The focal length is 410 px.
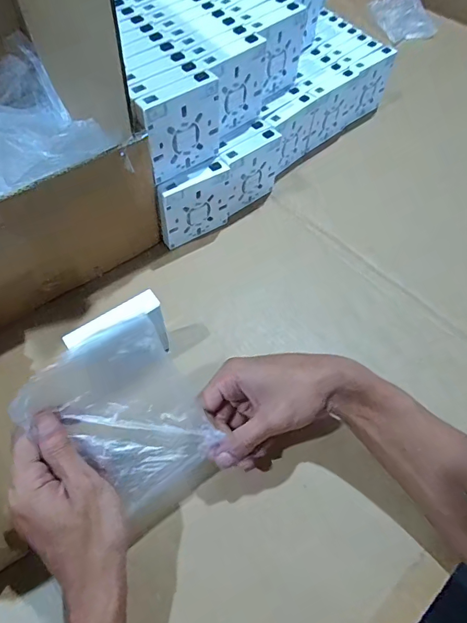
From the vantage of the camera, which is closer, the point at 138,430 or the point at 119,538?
the point at 119,538

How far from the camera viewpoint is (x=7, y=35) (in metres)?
0.498

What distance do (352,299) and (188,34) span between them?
0.341 meters

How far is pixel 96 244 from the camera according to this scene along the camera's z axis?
43.1 centimetres

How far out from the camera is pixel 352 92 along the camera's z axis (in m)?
0.588

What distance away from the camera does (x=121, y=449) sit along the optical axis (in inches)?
12.10

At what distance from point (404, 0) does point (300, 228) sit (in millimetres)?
588

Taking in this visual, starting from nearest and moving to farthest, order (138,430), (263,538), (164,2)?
(138,430), (263,538), (164,2)

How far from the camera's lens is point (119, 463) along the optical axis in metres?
0.305

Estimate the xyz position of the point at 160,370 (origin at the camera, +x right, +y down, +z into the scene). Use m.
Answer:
(-0.058, 0.047, 0.318)

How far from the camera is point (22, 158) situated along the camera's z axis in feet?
1.369

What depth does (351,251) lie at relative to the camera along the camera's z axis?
1.695 ft

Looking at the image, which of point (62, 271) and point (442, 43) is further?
point (442, 43)

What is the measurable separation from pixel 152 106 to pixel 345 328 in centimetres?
30.0

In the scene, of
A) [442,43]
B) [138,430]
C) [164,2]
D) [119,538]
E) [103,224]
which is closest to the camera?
[119,538]

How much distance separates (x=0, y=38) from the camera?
0.498 metres

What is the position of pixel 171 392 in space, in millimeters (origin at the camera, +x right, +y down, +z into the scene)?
(-50, 65, 326)

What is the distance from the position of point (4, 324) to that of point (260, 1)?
1.545 ft

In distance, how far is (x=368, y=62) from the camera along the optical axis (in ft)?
1.908

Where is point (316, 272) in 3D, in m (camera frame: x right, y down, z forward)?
(0.098, -0.046, 0.492)

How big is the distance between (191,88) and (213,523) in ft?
1.303

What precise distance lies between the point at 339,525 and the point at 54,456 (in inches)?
9.56

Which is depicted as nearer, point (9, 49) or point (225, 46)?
point (225, 46)
